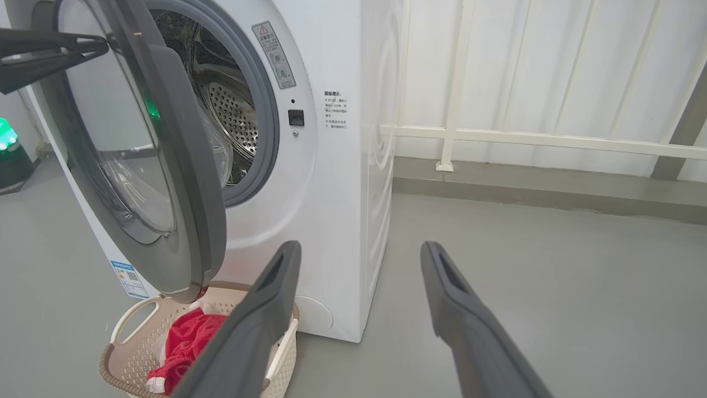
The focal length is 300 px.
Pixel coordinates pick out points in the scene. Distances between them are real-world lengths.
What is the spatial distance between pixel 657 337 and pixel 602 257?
27.6 centimetres

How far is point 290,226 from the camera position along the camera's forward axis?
0.469m

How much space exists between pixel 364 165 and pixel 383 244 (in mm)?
377

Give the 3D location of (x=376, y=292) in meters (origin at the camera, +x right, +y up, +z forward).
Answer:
(0.049, -0.216, 0.706)

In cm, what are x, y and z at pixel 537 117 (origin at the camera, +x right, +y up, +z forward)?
(65.6, 29.4, 108.8)

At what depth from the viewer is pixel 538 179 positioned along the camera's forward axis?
1.117m

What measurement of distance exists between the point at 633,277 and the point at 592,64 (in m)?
0.695

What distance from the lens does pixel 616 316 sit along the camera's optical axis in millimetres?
642

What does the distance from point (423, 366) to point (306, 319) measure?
0.230 metres

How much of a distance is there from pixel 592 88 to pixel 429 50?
573 mm

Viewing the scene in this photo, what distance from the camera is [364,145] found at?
40.2 centimetres

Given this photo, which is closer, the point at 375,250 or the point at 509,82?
the point at 375,250

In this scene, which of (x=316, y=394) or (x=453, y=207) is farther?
(x=453, y=207)

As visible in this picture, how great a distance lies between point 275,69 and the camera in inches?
14.95

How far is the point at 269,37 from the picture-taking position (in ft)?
1.190

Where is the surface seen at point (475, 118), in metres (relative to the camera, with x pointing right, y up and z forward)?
(0.447, 0.300, 1.127)

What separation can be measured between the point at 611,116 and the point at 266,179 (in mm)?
1217

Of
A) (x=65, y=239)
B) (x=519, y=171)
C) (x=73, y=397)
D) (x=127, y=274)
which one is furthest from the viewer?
(x=519, y=171)

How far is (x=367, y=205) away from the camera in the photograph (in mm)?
467

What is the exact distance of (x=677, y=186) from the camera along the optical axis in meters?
1.059

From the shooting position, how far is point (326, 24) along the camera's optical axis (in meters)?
0.329

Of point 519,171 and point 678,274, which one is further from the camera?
point 519,171

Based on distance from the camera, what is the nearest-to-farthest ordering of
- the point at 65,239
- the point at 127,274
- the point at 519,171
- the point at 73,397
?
the point at 73,397 → the point at 127,274 → the point at 65,239 → the point at 519,171
